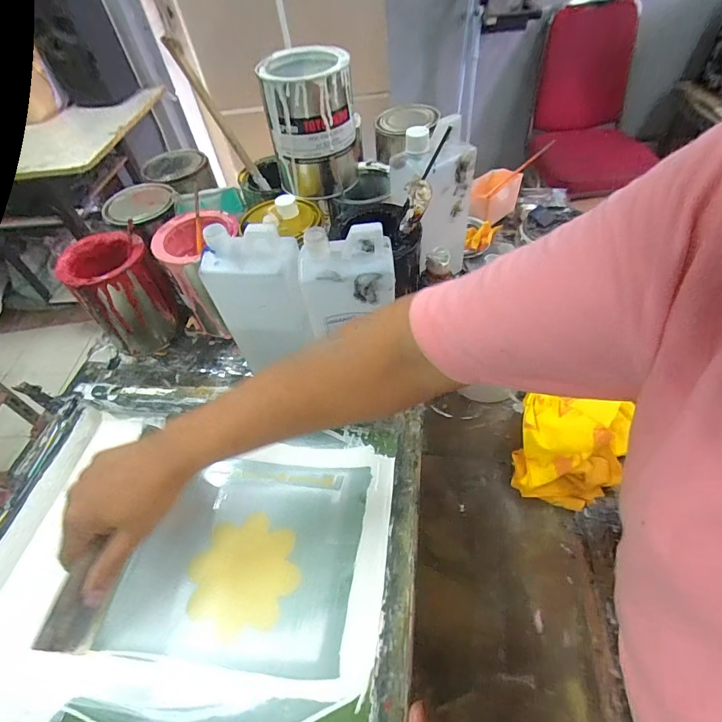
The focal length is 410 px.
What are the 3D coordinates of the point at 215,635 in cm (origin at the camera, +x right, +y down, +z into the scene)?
(-13.3, 25.1, 37.3)

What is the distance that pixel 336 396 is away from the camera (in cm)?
33.0

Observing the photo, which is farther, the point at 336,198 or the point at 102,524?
the point at 336,198

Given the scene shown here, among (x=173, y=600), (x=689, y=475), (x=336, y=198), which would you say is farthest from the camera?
(x=336, y=198)

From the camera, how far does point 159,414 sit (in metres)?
0.52

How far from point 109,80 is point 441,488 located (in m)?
1.85

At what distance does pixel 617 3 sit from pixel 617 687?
236.6cm

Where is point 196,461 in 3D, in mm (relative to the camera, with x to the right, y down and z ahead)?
(-137, 84, 340)

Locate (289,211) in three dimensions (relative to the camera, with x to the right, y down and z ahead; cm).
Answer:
(-8.9, -18.8, 51.0)

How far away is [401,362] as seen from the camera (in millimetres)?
316

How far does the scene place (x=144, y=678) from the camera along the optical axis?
36.0 centimetres

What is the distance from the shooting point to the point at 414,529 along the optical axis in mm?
376

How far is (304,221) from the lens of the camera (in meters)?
0.52

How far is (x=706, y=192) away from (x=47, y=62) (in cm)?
197.4

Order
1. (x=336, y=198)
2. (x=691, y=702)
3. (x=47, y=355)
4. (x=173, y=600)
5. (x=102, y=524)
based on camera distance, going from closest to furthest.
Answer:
1. (x=691, y=702)
2. (x=102, y=524)
3. (x=173, y=600)
4. (x=336, y=198)
5. (x=47, y=355)

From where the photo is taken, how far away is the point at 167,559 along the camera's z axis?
1.369ft

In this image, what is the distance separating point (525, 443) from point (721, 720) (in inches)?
9.80

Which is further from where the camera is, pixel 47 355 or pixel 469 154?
pixel 47 355

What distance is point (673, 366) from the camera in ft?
0.66

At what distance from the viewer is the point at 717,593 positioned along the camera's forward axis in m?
0.21

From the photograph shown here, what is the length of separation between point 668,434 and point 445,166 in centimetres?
37.8

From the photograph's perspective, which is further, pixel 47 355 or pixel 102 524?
pixel 47 355

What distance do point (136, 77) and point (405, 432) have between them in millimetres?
1884
